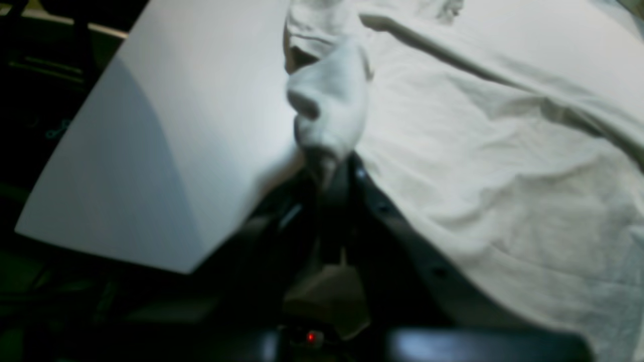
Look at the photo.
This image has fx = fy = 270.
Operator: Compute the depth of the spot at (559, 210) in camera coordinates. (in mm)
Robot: 332 millimetres
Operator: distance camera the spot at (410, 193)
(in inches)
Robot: 11.0 inches
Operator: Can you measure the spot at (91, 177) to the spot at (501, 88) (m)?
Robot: 0.484 metres
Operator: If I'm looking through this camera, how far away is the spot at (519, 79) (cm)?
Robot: 37.7 centimetres
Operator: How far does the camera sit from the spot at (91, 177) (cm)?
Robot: 24.9 centimetres
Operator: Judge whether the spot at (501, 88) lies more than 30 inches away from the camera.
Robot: no
